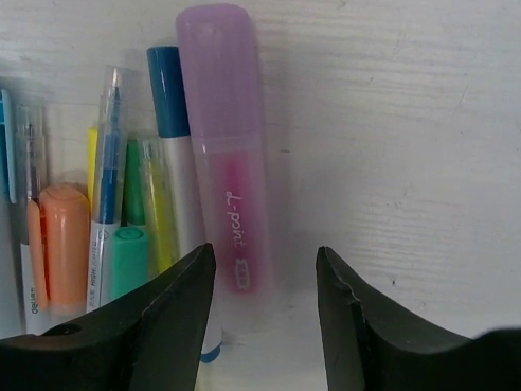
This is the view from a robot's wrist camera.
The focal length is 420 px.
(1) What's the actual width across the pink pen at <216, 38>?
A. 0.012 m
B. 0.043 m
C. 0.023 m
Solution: C.
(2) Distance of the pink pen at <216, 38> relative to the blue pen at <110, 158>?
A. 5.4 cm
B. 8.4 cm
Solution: A.
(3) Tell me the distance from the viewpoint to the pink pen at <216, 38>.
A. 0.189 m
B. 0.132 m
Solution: B.
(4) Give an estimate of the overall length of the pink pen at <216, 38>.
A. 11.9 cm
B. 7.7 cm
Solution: A.
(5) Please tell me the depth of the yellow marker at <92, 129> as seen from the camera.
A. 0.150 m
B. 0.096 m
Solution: A.
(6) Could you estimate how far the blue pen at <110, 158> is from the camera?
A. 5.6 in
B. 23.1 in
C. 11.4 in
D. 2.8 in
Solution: A.
